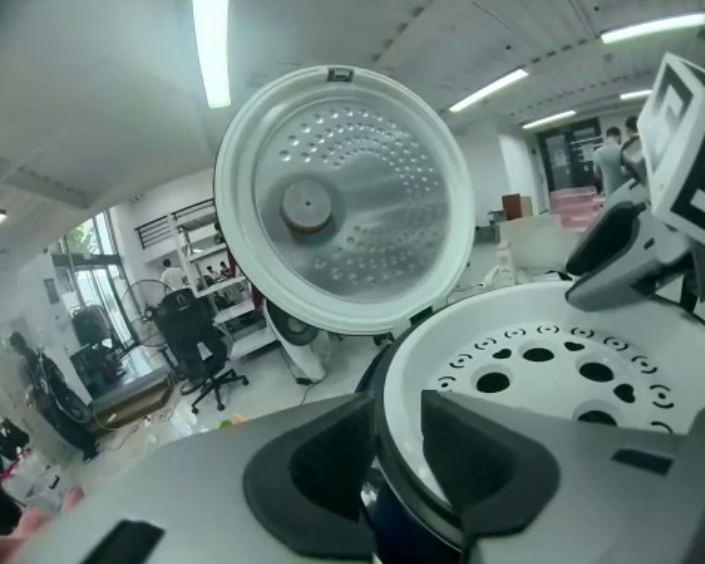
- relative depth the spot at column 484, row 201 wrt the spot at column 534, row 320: 405 cm
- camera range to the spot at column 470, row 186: 24 cm
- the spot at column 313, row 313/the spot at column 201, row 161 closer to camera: the spot at column 313, row 313
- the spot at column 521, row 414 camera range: 7 cm
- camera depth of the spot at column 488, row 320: 19 cm
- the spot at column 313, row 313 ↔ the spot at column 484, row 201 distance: 529 cm
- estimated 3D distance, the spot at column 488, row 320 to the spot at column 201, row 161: 371 cm
